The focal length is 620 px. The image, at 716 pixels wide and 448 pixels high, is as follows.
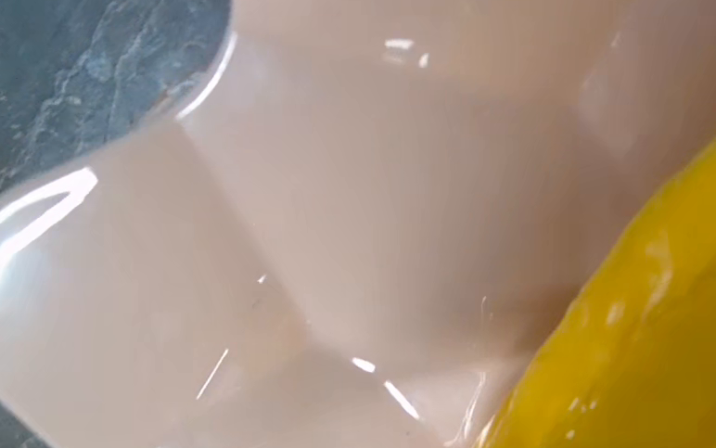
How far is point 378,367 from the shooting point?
13.2 centimetres

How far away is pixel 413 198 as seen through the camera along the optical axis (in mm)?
114

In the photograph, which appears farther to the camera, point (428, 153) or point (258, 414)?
point (258, 414)

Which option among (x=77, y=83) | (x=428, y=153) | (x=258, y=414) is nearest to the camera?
(x=428, y=153)

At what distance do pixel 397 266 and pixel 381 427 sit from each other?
0.036m

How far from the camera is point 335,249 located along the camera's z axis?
0.401 ft

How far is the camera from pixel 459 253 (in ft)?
0.383

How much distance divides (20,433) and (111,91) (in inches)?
5.16

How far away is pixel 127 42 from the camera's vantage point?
0.204 meters

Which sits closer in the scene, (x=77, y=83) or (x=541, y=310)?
(x=541, y=310)

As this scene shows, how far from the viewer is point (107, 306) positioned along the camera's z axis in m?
0.121

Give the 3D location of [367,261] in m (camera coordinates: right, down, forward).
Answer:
(0.003, 0.007, 0.123)

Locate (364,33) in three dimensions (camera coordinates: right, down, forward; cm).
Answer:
(0.2, -2.6, 9.8)

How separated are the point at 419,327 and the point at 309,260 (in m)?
0.025

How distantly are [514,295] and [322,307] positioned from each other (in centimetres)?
3.8

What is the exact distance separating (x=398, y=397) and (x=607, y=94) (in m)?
0.073

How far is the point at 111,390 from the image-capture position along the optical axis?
0.126 metres

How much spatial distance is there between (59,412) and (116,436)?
10mm

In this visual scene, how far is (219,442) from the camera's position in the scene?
0.134 m

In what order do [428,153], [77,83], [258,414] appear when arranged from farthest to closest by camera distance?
[77,83] > [258,414] > [428,153]

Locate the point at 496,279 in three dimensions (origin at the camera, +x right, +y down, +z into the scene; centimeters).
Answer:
(2.7, 1.0, 11.7)

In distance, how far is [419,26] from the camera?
95mm
